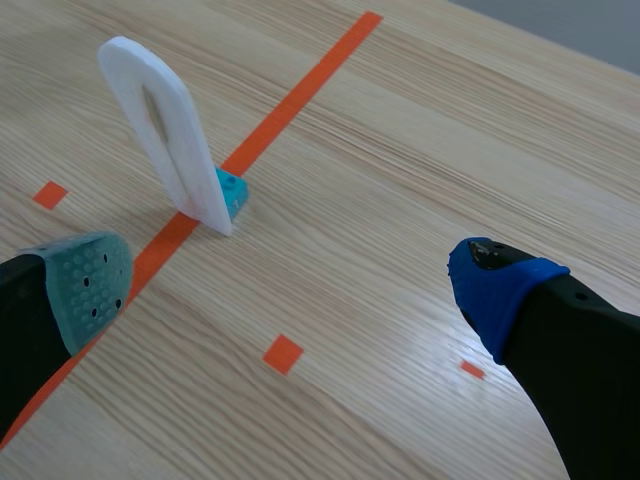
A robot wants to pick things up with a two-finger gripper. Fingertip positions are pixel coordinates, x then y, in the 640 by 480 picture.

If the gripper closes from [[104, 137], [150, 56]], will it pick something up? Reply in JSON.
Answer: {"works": true}

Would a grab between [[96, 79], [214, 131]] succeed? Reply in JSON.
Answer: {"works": true}

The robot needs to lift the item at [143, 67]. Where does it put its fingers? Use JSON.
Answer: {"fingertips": [[96, 69], [217, 143]]}

